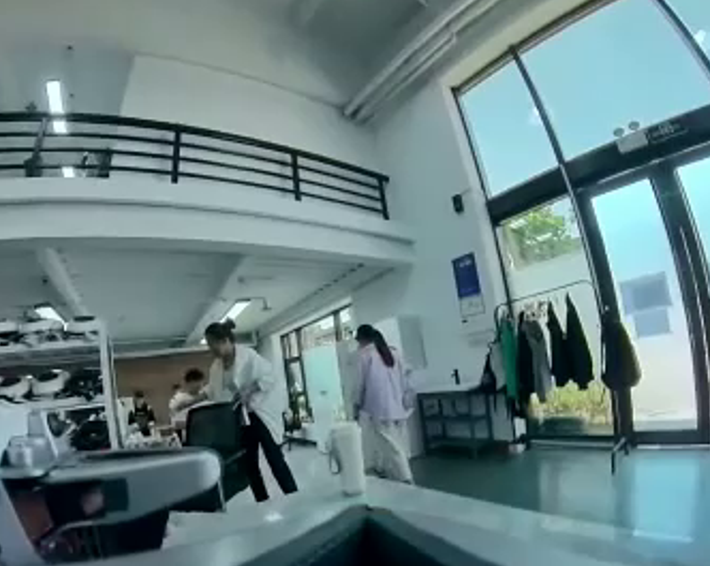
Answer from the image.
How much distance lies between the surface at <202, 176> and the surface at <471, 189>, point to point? 269cm
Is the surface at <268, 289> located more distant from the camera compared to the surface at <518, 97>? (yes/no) yes
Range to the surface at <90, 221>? 205cm
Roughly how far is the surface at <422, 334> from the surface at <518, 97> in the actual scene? 296cm
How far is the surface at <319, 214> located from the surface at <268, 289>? 197cm
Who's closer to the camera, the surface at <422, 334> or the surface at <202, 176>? the surface at <202, 176>
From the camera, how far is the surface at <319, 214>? 327cm
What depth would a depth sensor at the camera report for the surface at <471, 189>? 337cm
